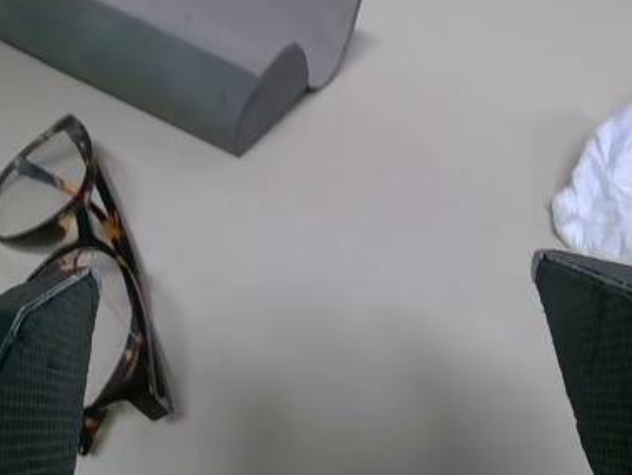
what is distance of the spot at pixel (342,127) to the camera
Roughly 11.7 inches.

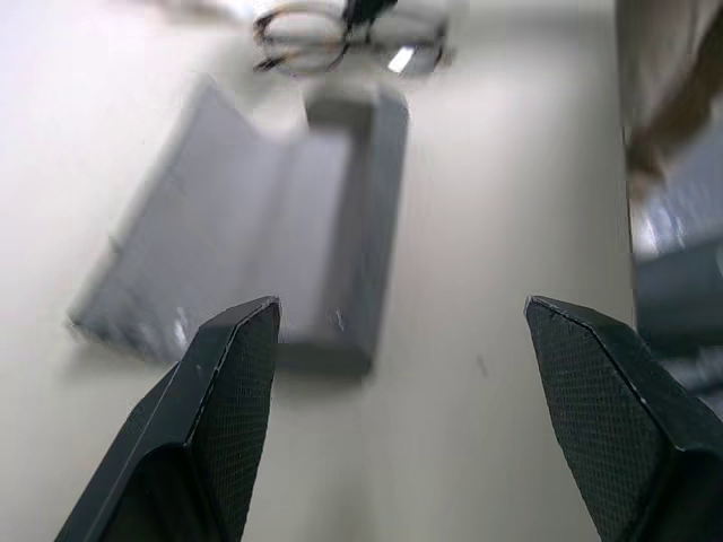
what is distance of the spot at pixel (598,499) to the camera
Roughly 2.8 inches.

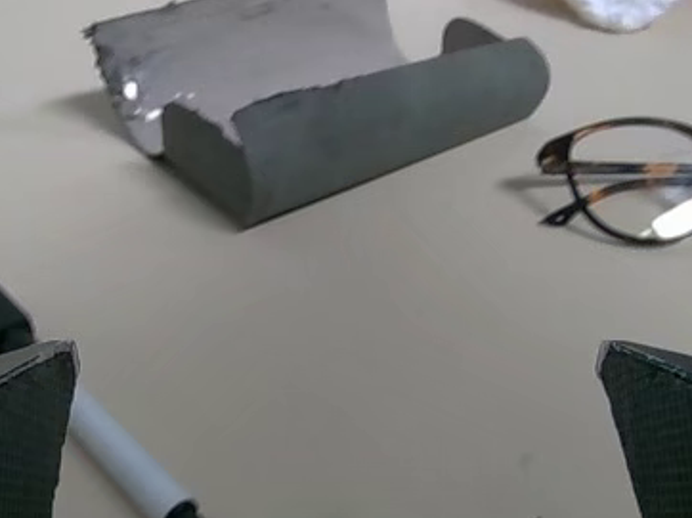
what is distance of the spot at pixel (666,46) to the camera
Roughly 16.2 inches.

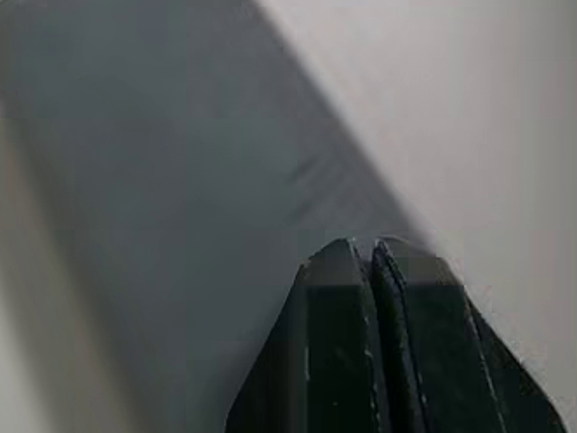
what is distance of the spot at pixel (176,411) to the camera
Roughly 3.6 inches.

